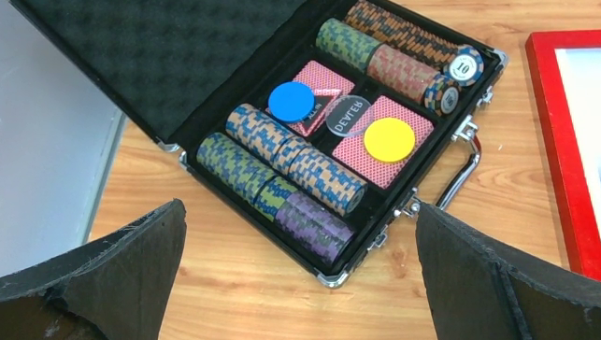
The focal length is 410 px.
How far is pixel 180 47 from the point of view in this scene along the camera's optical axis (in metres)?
0.397

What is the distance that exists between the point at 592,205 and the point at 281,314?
0.978 feet

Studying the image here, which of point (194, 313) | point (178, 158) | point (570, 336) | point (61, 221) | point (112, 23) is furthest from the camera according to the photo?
point (61, 221)

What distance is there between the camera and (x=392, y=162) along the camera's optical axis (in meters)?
0.390

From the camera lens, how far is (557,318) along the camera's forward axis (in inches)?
2.68

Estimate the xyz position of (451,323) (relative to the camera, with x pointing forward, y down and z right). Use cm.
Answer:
(11.5, 4.4, 4.3)

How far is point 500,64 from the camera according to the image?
407 mm

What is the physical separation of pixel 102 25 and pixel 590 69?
48.4 cm

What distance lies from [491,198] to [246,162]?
0.239 metres

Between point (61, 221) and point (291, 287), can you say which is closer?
point (291, 287)

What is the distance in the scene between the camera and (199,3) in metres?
0.394

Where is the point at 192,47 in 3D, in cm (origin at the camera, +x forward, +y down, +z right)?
(40.4, -12.3, -10.9)

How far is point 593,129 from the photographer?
393 millimetres

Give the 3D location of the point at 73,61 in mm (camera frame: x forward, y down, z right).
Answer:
(336, -91, -190)

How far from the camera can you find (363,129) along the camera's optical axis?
41.2 centimetres

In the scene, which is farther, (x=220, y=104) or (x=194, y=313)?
(x=220, y=104)

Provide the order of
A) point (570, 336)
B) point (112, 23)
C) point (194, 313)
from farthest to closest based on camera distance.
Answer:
point (194, 313) > point (112, 23) > point (570, 336)

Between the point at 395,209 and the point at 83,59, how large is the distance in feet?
0.978

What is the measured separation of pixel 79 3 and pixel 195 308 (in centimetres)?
28.5

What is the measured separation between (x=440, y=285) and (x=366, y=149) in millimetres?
285

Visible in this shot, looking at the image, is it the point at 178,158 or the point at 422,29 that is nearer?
the point at 178,158

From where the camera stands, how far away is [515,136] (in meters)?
0.412

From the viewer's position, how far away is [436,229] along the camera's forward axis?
128 mm
